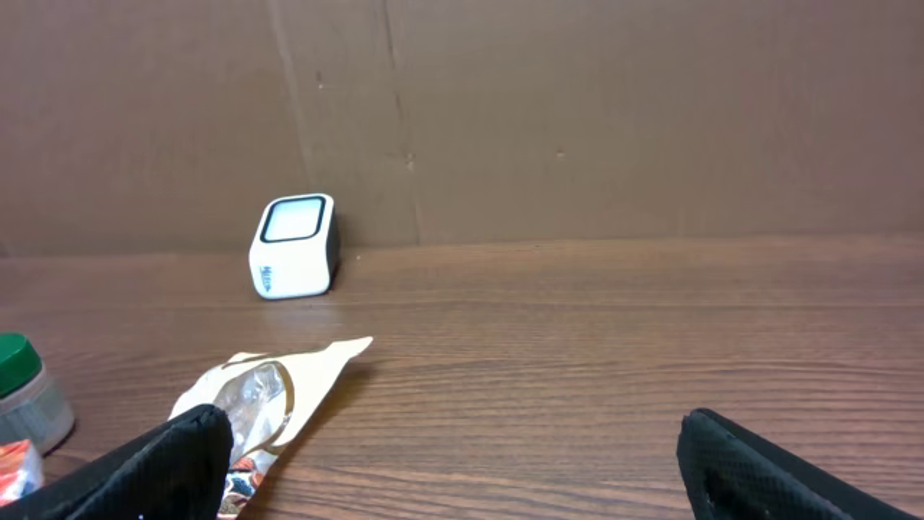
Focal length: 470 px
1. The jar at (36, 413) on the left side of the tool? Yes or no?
Yes
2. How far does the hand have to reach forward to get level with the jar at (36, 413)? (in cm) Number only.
18.9
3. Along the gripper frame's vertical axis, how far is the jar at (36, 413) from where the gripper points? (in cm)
17.5 down
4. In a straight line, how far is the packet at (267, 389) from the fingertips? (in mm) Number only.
285
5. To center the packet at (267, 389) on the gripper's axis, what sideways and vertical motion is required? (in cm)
13.9 to the left, then 15.5 down
